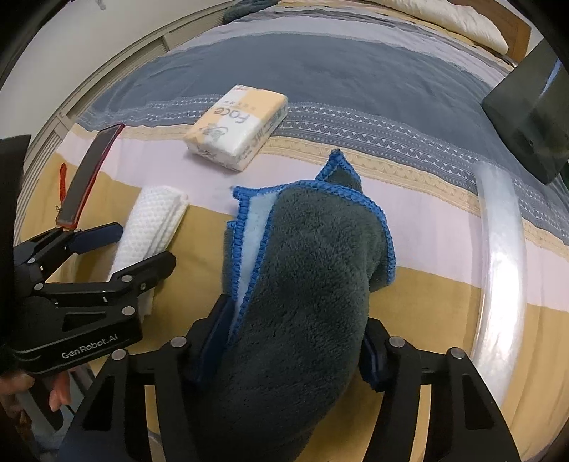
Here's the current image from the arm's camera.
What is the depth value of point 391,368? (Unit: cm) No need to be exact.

6cm

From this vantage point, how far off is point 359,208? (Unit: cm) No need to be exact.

9cm

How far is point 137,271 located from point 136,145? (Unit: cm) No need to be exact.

19cm

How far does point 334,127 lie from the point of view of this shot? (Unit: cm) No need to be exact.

17cm

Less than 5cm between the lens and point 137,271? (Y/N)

N

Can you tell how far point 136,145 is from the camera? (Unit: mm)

212mm

